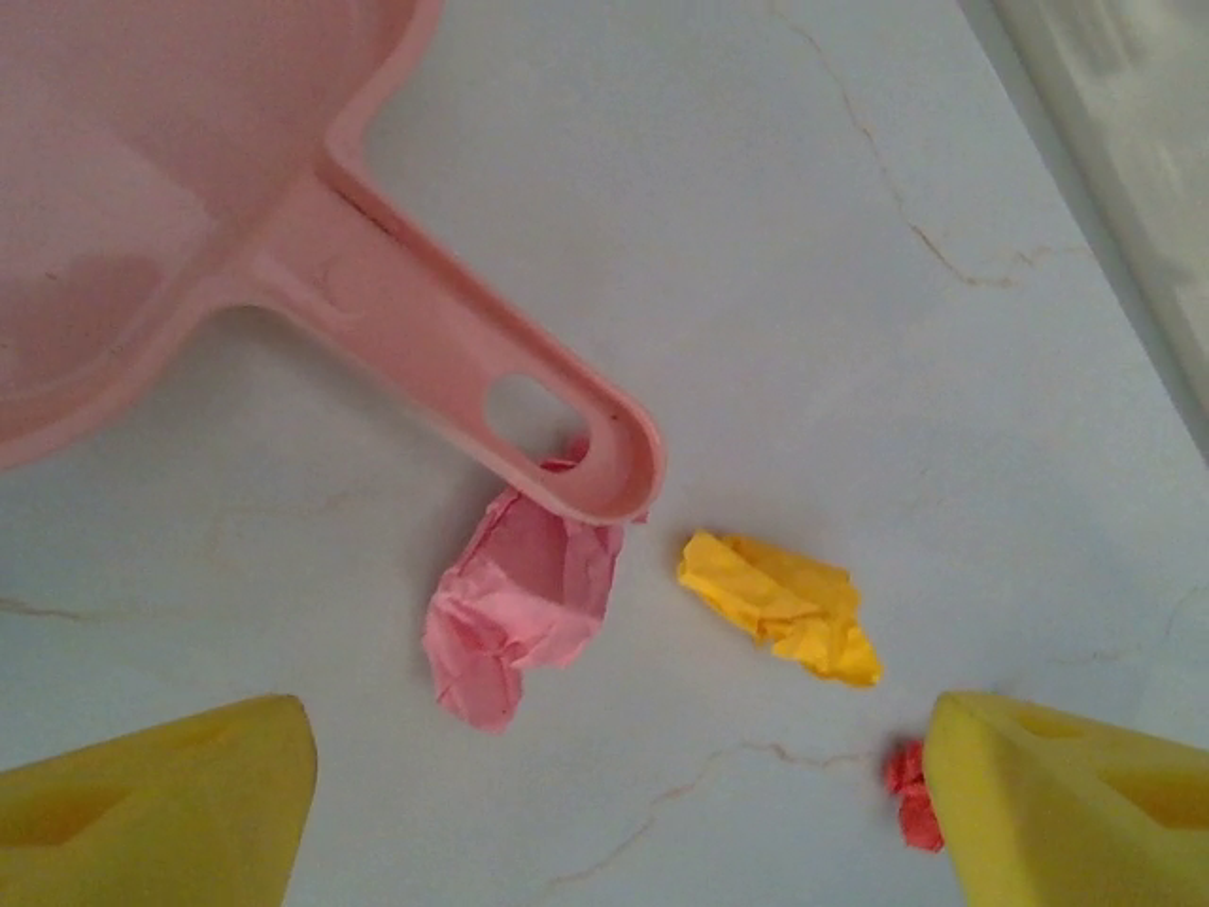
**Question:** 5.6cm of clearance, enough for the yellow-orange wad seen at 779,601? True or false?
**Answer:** true

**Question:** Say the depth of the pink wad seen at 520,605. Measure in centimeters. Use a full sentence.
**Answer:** The z-distance from the camera to the pink wad seen at 520,605 is 15.5cm.

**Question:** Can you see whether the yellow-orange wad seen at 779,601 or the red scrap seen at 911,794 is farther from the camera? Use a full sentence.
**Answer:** As for the yellow-orange wad seen at 779,601 and the red scrap seen at 911,794, the farther away is the red scrap.

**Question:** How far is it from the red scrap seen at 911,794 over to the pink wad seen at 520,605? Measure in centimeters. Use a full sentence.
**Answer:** The vector from the red scrap seen at 911,794 to the pink wad seen at 520,605 has a length of 18.0cm.

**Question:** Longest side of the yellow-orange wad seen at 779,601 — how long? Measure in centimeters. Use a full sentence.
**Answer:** The estimate for the length of the yellow-orange wad seen at 779,601 is 5.8cm.

